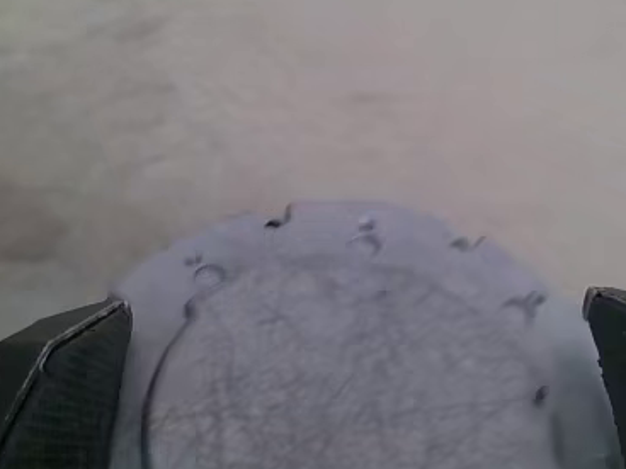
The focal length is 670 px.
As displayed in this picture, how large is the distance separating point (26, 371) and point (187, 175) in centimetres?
9.9

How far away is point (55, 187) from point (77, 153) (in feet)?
0.04

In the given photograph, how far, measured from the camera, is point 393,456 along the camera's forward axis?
0.283ft

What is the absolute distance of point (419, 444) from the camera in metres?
0.09

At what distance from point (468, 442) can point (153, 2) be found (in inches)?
7.01

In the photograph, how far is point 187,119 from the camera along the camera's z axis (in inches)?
6.96

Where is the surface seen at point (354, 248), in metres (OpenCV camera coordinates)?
(0.007, 0.002, 0.111)

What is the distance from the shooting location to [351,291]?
10.5 cm

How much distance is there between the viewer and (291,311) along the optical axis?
4.03 inches

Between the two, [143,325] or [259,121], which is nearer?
[143,325]

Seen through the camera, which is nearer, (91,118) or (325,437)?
(325,437)

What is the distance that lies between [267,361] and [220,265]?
0.070 ft

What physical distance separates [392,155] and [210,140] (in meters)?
0.05

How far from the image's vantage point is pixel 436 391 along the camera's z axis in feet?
0.30

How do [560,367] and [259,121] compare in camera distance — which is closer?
[560,367]

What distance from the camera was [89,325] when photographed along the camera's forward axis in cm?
8.6

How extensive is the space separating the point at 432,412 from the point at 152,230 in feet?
0.28

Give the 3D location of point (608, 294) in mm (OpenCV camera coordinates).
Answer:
(41, 8, 94)

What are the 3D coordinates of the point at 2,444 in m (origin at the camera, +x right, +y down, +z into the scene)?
(-0.029, 0.019, 0.060)

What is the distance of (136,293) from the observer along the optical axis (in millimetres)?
108

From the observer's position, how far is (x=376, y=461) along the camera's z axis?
8.6 centimetres
